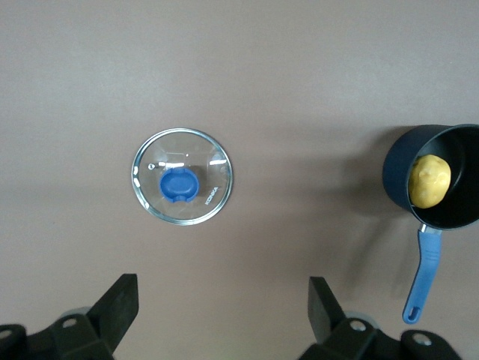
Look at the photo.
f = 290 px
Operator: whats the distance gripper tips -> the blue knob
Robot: roughly 31.4 cm
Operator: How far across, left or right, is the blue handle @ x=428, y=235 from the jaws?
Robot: right: 31.9 cm
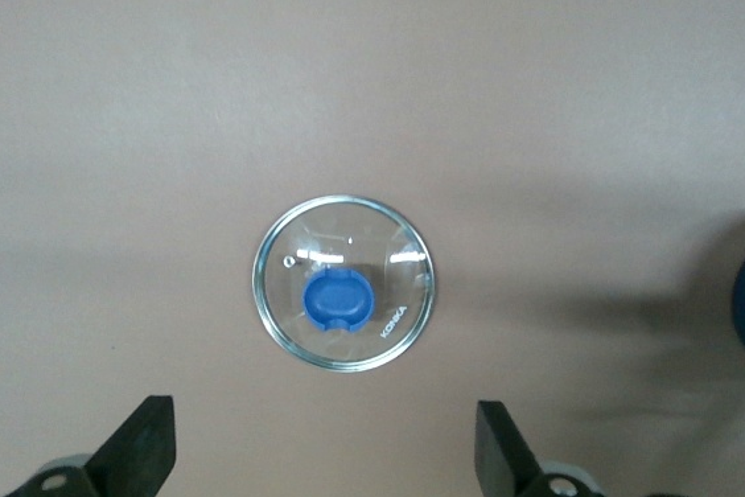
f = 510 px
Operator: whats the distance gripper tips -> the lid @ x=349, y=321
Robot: roughly 28.0 cm
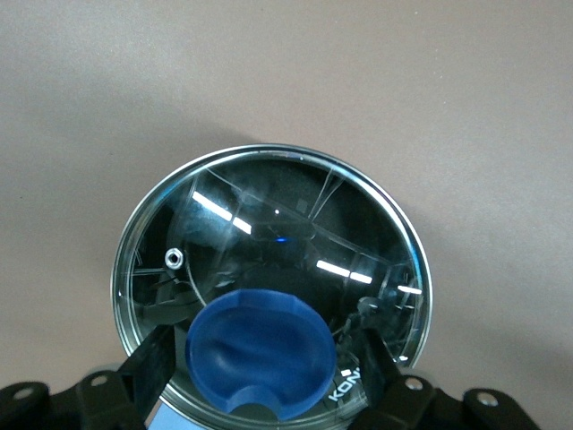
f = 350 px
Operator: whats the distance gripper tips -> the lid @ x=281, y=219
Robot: roughly 10.1 cm
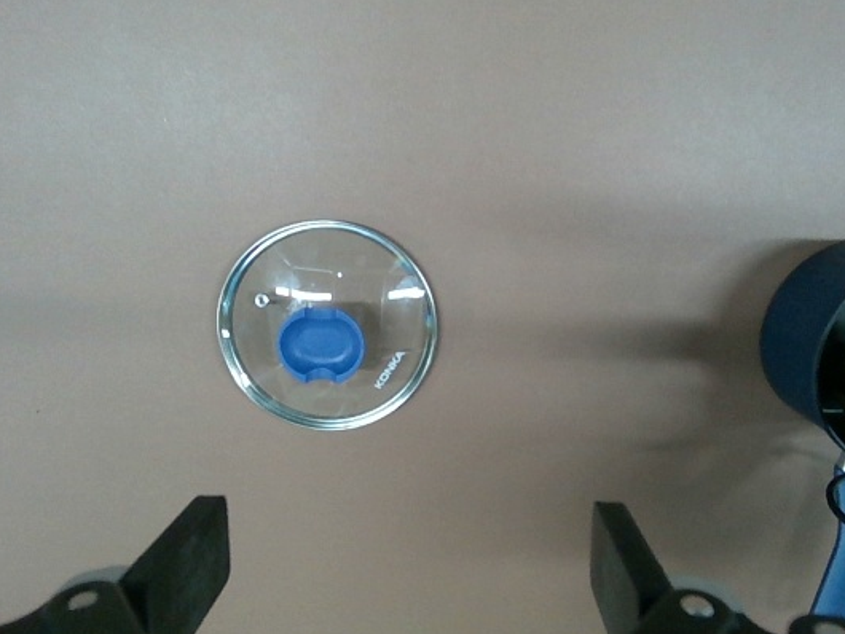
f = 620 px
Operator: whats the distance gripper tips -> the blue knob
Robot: roughly 29.5 cm
